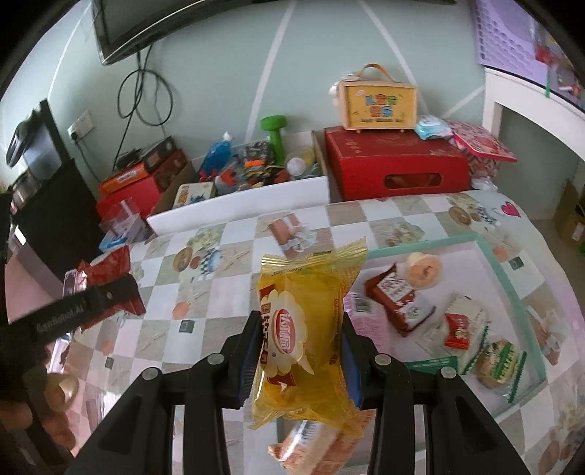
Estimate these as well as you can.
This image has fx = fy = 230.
Depth difference? the surface at x=356, y=330 vs. the surface at x=238, y=388. A rough figure will do. Answer in a sentence.
The surface at x=356, y=330 is farther by 0.11 metres.
Which is nearer in depth, the surface at x=427, y=311 or the surface at x=410, y=132? Answer in a sentence.
The surface at x=427, y=311 is closer.
Does the camera see the surface at x=238, y=151 at a greater distance than the surface at x=481, y=181? Reply YES or NO.
YES.
Looking at this photo, what's the depth of the surface at x=302, y=111? A rough figure will do. Answer in a sentence.
That's 0.55 metres.
